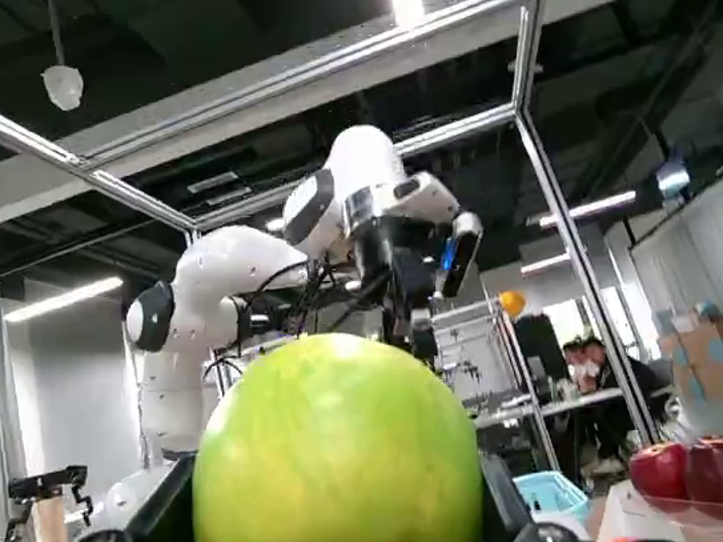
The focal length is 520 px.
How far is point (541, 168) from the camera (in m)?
1.511
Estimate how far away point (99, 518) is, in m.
0.754
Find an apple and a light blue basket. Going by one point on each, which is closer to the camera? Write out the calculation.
Apple: pixel (657, 468), depth: about 59.9 cm
Light blue basket: pixel (547, 490), depth: about 96.0 cm
Depths: 59.9 < 96.0
Answer: apple
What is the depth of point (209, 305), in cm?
76.5
